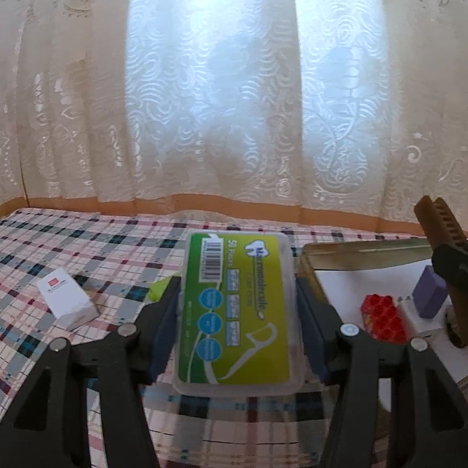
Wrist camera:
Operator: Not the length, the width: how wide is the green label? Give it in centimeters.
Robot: 4.2 centimeters
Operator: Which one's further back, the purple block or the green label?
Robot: The purple block
